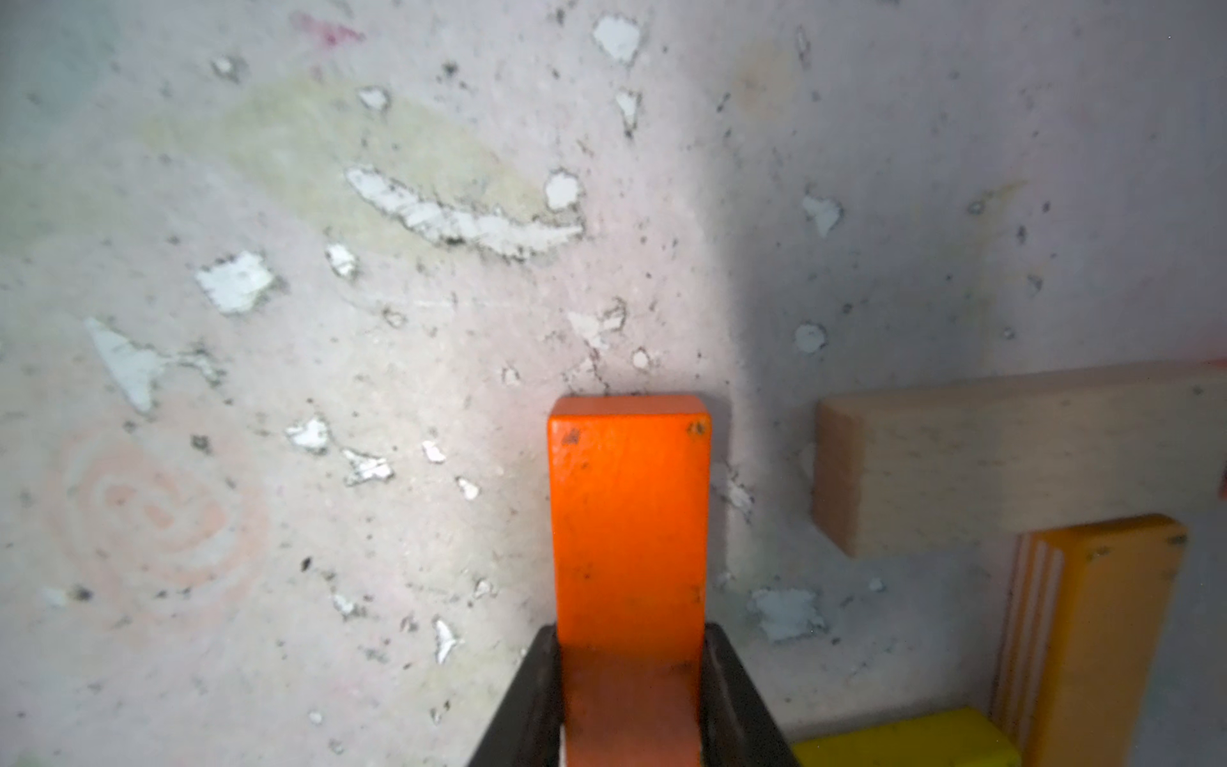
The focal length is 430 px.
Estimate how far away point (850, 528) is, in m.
0.09
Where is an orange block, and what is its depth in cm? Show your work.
Pixel: (628, 445)
Edge pixels: (555, 582), (705, 580)
Apparent size = √((705 - 555)² + (582 - 580)²) = 150 px
True size ≈ 2.8 cm
Depth = focal length × true size / apparent size = 430 × 2.8 / 150 = 8.0 cm
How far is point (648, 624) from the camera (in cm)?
8.3
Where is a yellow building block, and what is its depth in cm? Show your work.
Pixel: (956, 739)
Edge pixels: (822, 737), (1006, 737)
Apparent size = 1006 - 822 = 184 px
True size ≈ 4.8 cm
Depth = focal length × true size / apparent size = 430 × 4.8 / 184 = 11.2 cm
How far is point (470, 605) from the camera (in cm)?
9.4
